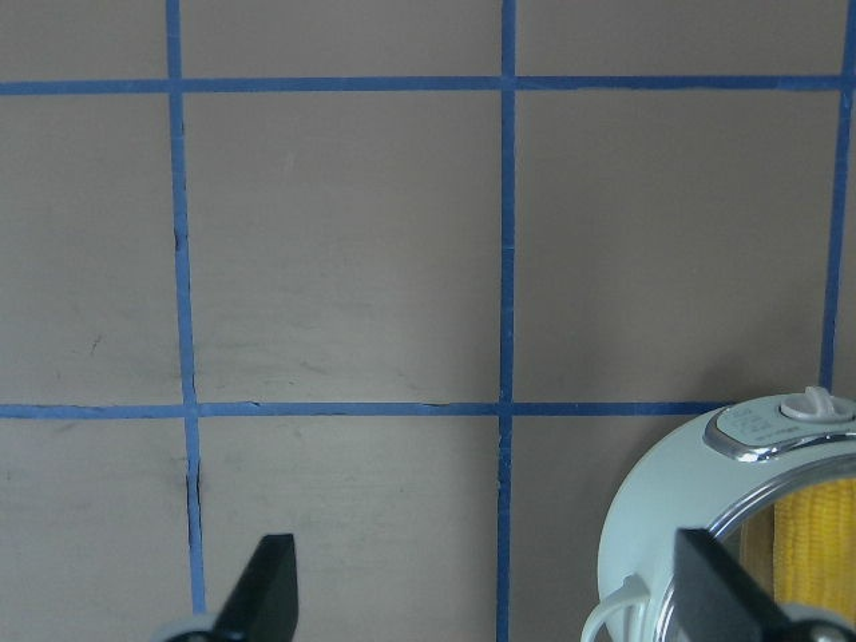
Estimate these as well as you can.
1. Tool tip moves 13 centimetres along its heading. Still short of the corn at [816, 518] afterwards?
Yep
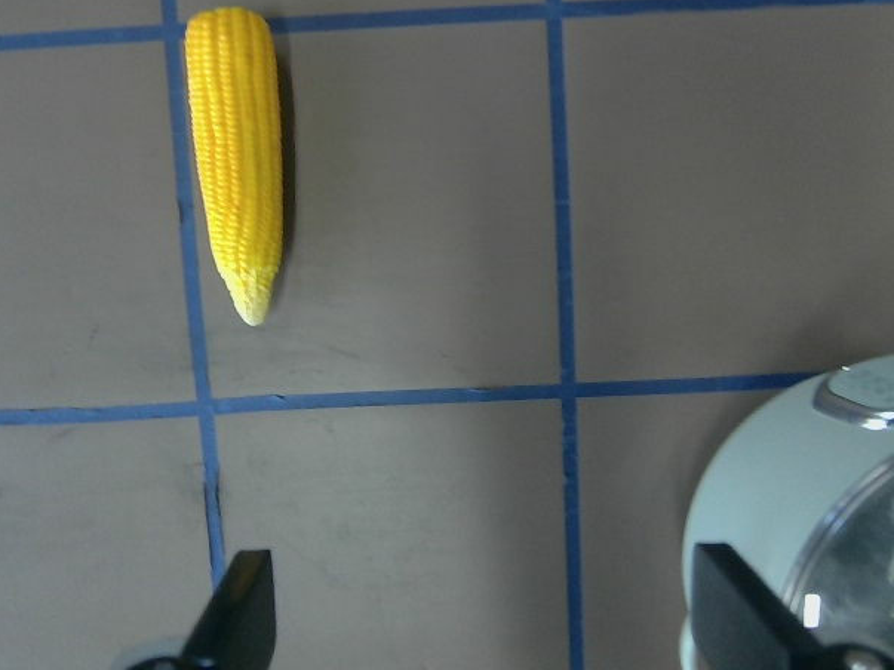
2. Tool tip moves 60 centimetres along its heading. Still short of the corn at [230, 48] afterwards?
Nope
